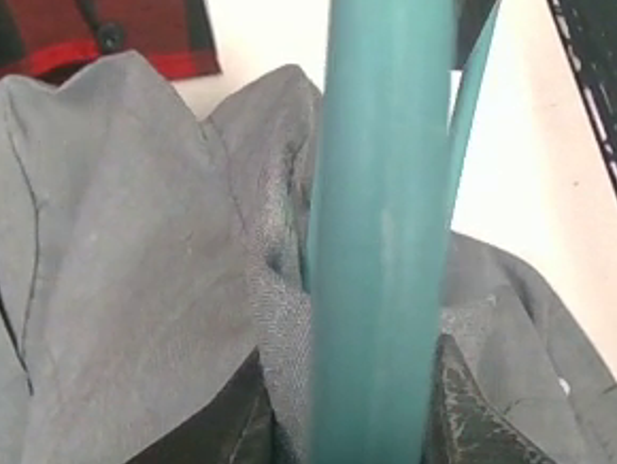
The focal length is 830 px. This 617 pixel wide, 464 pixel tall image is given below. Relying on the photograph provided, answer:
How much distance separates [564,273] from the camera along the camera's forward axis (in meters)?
0.396

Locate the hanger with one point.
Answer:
(379,124)

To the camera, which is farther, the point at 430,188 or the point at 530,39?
the point at 530,39

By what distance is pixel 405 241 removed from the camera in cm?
8.2

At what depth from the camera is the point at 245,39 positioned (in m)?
0.393

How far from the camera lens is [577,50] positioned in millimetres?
410

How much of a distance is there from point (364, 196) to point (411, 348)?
0.016 m

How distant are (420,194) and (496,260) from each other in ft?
1.035

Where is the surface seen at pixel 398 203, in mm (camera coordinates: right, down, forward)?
(9, -3, 82)

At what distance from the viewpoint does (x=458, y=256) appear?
38.6 cm

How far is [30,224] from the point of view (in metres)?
0.332

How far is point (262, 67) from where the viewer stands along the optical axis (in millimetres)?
393

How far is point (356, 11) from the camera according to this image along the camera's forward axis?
8.3 cm

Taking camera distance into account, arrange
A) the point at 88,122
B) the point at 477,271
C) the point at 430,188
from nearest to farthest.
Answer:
the point at 430,188 → the point at 88,122 → the point at 477,271

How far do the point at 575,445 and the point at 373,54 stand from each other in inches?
12.63

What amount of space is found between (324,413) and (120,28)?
32.2cm

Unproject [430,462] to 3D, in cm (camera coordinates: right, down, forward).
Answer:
(1.4, 2.7, 9.6)
